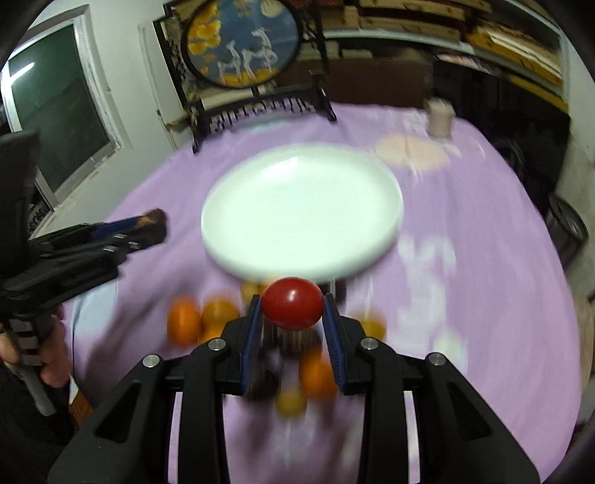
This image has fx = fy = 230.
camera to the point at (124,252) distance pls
11.8 cm

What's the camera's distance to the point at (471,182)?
29.1 cm

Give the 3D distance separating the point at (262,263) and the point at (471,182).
36.0 cm

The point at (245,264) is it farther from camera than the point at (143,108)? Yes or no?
no

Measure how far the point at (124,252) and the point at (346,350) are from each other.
13.9 cm

